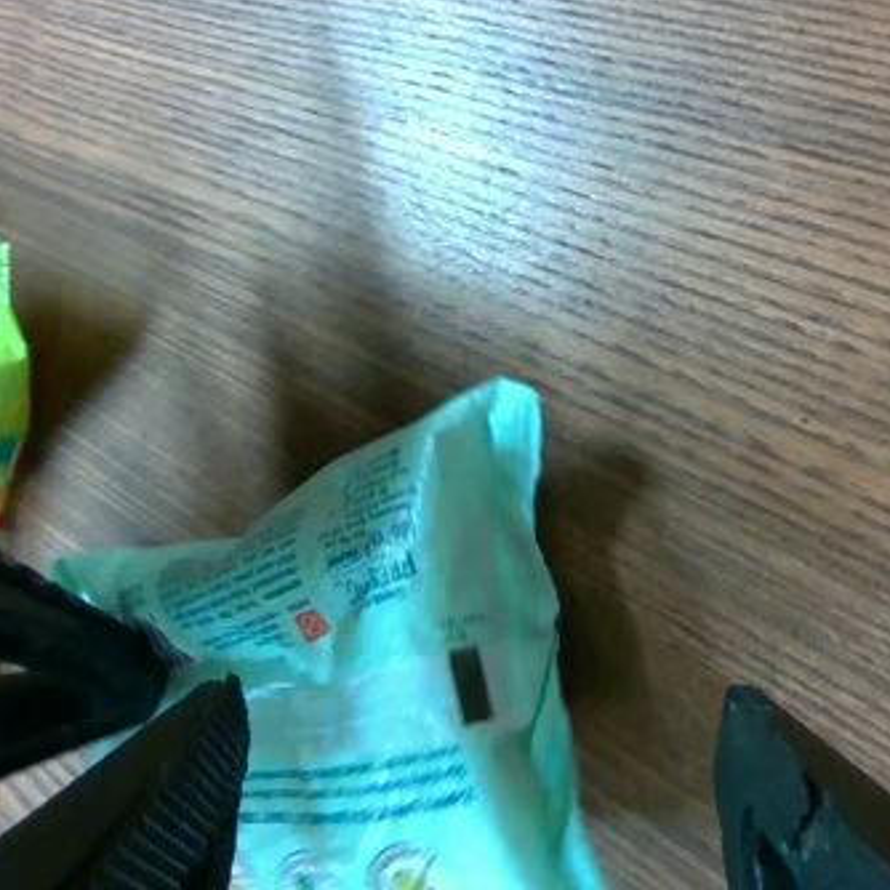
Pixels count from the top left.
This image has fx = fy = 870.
[request] Work out how far left or right the dark rectangle located at x=467, y=659 is from the claw. Use centimetres.
[reply] left 0.2
[request] How far is the packet located at x=371, y=608 displaced sideways from the gripper fingers, in centimetres?
[reply] left 1.7
[request] Going 8cm along the direction the fingers point: short of the dark rectangle located at x=467, y=659 still?
[reply] No.
